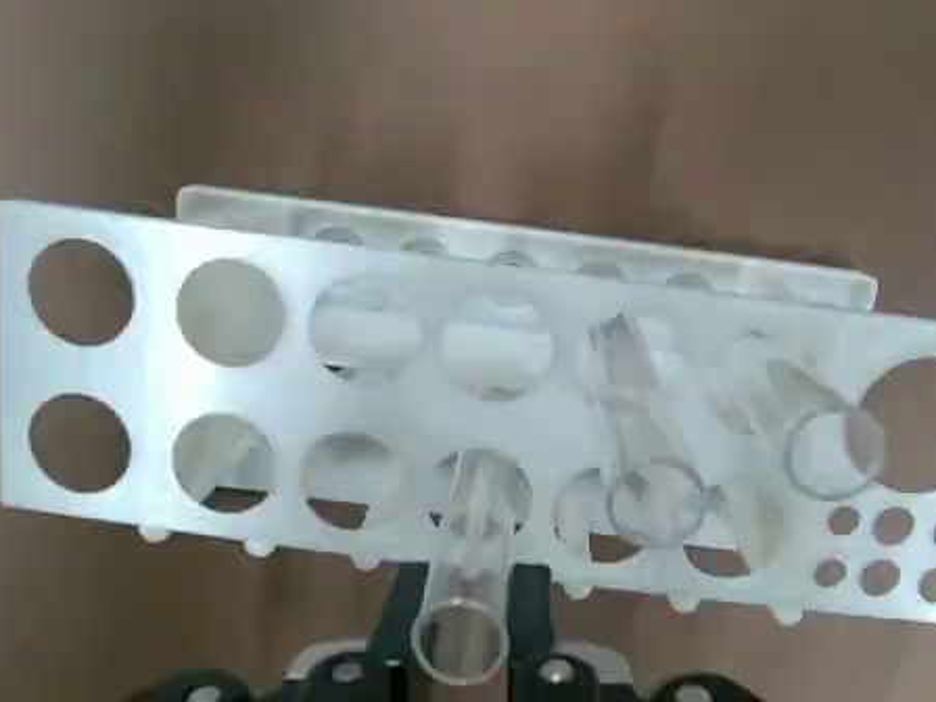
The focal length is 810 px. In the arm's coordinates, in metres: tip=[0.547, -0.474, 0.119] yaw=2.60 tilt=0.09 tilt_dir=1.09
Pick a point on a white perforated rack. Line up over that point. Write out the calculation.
White perforated rack: at (398, 303)
Where the gripper would land: (476, 608)
Offset right in the picture ≈ -0.017 m
Offset up in the picture ≈ 0.055 m
Picture right, in the arm's axes = (cos(yaw), sin(yaw)) = (cos(2.60), sin(2.60)) = (-0.857, 0.516)
Picture up, in the arm's axes = (-sin(yaw), cos(yaw)) = (-0.516, -0.857)
Move = offset right × picture right + offset up × picture up = -0.017 × (-0.857, 0.516) + 0.055 × (-0.516, -0.857) = (-0.014, -0.056) m
Goal = tip + move = (0.547, -0.474) + (-0.014, -0.056) = (0.533, -0.530) m
Length of the move = √((-0.014)² + (-0.056)²) = 0.058 m
Lined up to begin with (within 0.02 m)? 0.058 ≥ 0.02, so no
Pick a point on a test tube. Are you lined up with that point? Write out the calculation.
Test tube: at (652, 496)
Where the gripper would land: (476, 608)
Offset right in the picture ≈ 0.035 m
Offset up in the picture ≈ 0.017 m
Picture right, in the arm's axes = (cos(yaw), sin(yaw)) = (cos(2.60), sin(2.60)) = (-0.857, 0.516)
Picture up, in the arm's axes = (-sin(yaw), cos(yaw)) = (-0.516, -0.857)
Move = offset right × picture right + offset up × picture up = 0.035 × (-0.857, 0.516) + 0.017 × (-0.516, -0.857) = (-0.039, 0.003) m
Goal = tip + move = (0.547, -0.474) + (-0.039, 0.003) = (0.508, -0.471) m
Length of the move = √((-0.039)² + 0.003²) = 0.039 m
Lined up (within 0.02 m)? 0.039 ≥ 0.02, so no
